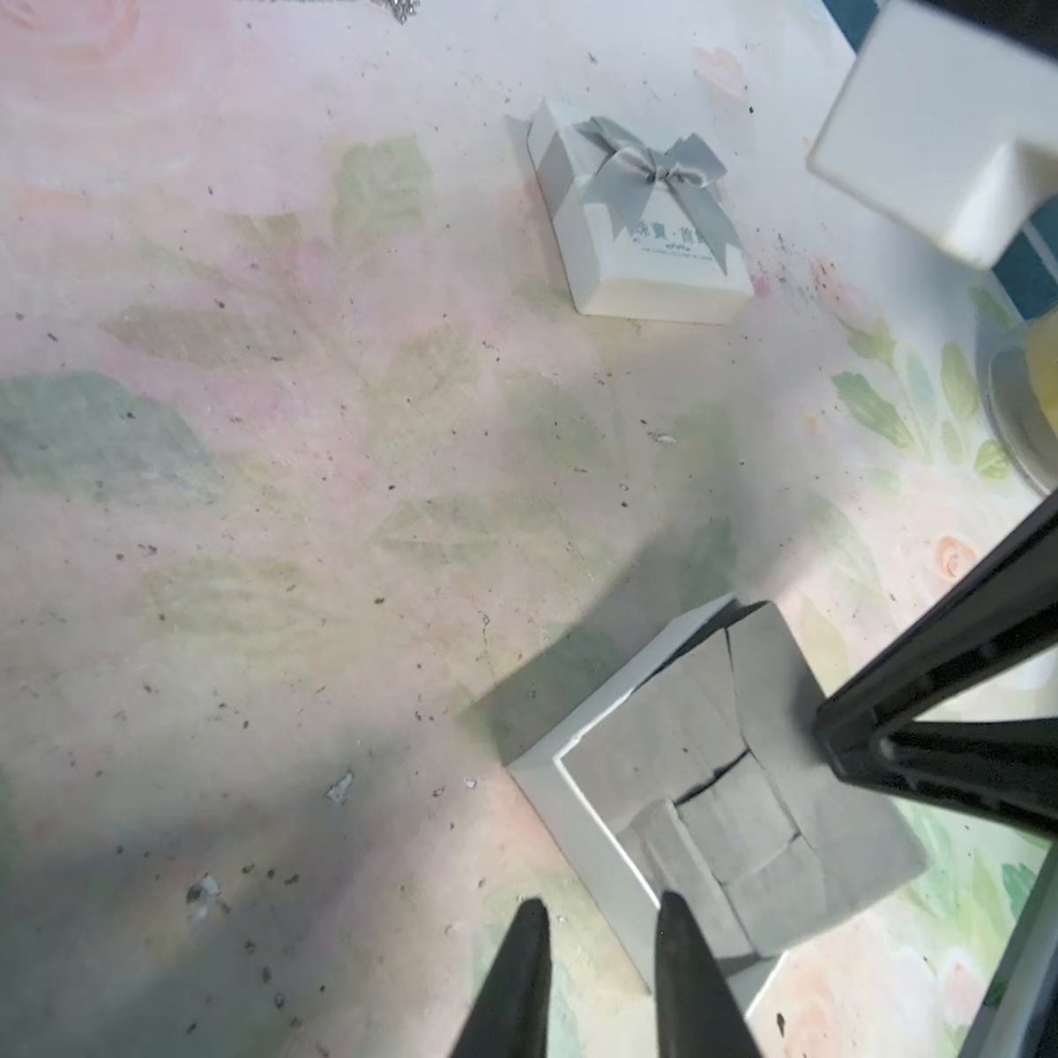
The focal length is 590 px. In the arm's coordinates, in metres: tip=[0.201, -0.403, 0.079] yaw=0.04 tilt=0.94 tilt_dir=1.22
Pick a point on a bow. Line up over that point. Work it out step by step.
Bow: at (635, 167)
Going straight down, the gripper lands at: (488, 873)
Gap right in the picture ≈ 0.032 m
Gap up in the picture ≈ 0.221 m
Picture right, in the arm's axes = (cos(yaw), sin(yaw)) = (cos(0.04), sin(0.04)) = (0.999, 0.040)
Picture up, in the arm's axes = (-sin(yaw), cos(yaw)) = (-0.040, 0.999)
Move = gap right × picture right + gap up × picture up = 0.032 × (0.999, 0.040) + 0.221 × (-0.040, 0.999) = (0.023, 0.222) m
Target = tip + move = (0.201, -0.403) + (0.023, 0.222) = (0.224, -0.181) m
Length of the move = √(0.023² + 0.222²) = 0.223 m
Already lined up (within 0.02 m)? 0.223 ≥ 0.02, so no
